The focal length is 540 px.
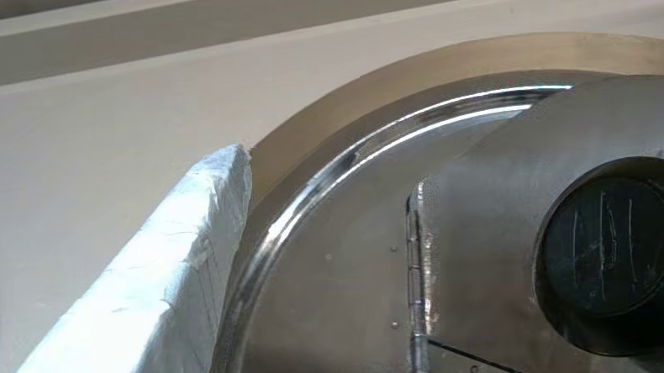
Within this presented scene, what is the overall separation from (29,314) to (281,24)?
17.7 centimetres

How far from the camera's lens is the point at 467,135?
0.702ft

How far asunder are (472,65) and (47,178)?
0.208m

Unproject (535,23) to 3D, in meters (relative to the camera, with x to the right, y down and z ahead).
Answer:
(0.101, -0.081, 0.255)

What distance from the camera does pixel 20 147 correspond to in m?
0.302

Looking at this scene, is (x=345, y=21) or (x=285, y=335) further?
(x=345, y=21)

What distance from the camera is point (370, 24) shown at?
0.284 metres

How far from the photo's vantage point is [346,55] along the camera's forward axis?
0.899 ft

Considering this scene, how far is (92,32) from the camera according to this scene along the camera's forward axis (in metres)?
0.311

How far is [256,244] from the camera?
205 millimetres

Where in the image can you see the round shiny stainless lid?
(345, 300)

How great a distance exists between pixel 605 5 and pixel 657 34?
31mm

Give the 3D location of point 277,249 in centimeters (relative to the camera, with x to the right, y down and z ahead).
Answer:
(-1.9, 2.3, 20.6)

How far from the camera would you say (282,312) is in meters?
0.190

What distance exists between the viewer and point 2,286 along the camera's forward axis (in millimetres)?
243

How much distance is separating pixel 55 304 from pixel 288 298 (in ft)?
0.333

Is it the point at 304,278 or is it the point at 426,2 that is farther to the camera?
the point at 426,2

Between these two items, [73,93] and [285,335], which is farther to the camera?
[73,93]
